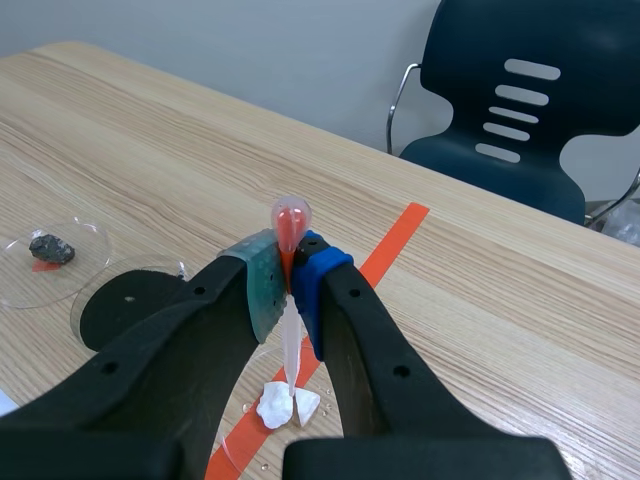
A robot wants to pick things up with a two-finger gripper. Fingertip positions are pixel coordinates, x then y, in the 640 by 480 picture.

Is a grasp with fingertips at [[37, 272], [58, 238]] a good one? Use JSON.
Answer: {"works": true}

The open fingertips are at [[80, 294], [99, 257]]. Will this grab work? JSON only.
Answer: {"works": false, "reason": "misses"}

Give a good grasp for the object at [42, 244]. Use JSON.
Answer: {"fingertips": [[44, 274], [69, 238]]}

